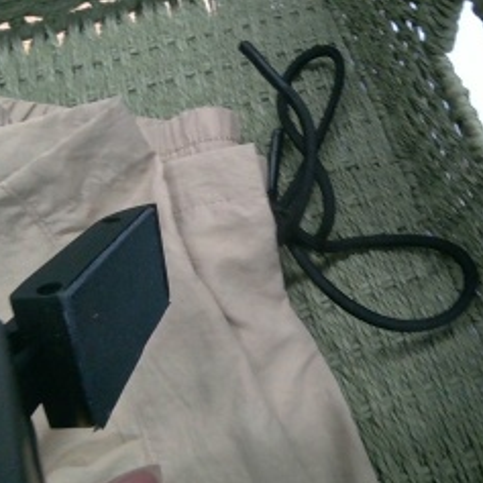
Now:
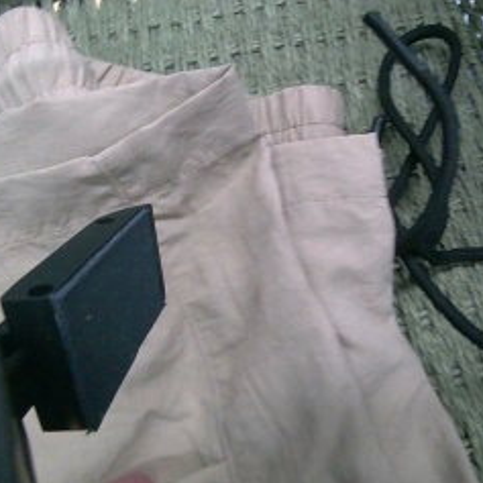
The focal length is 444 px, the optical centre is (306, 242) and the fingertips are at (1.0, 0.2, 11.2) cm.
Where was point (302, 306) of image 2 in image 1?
[191, 293]
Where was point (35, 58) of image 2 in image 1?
out of view
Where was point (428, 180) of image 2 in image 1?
[317, 180]
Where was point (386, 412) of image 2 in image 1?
[278, 381]
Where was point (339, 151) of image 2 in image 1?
[223, 161]
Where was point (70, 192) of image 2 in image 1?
out of view
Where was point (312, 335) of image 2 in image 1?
[201, 316]
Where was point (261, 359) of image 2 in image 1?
[161, 342]
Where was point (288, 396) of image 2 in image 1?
[187, 372]
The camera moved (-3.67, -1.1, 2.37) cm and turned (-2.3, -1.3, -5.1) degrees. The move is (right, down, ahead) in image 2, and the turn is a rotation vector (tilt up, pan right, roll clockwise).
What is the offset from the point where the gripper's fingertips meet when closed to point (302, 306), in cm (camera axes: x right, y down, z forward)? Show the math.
In image 1: (191, 293)
Lens distortion: small
Corrected for the turn = (191, 293) rotated by (2.3, 1.3, 5.1) degrees = (199, 265)
Parallax in x = 199 − 302 = -103 px
Pixels from centre = 199 − 306 = -107 px
Depth = (focal length × move right − pixels from centre × move ahead) ÷ parallax = (444 × (-3.67) − (-107) × 2.37) ÷ (-103) = (-1629.48 − (-253.59)) ÷ (-103) = -1375.89 ÷ (-103) = 13.4 cm
Right of the camera = (x − centre x) × depth ÷ focal length = (302 − 306) × 13.4 ÷ 444 = -0.1 cm
Down from the camera = (y − centre y) × depth ÷ focal length = (306 − 242) × 13.4 ÷ 444 = 1.9 cm
Offset = (right, down, depth) − fingertips = (-0.1, 1.9, 13.4) − (1.0, 0.2, 11.2) = (-1.1, 1.7, 2.2) cm
Between the fingers? no
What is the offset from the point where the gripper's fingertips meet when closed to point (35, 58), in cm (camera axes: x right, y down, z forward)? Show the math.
In image 1: out of view, so can't triangulate
Depth ≈ 13.8 cm
Right of the camera = (x − centre x) × depth ÷ focal length = (35 − 306) × 13.8 ÷ 444 = -8.4 cm
Down from the camera = (y − centre y) × depth ÷ focal length = (58 − 242) × 13.8 ÷ 444 = -5.7 cm
Offset = (right, down, depth) − fingertips = (-8.4, -5.7, 13.8) − (1.0, 0.2, 11.2) = (-9.4, -5.9, 2.6) cm
Between the fingers? no
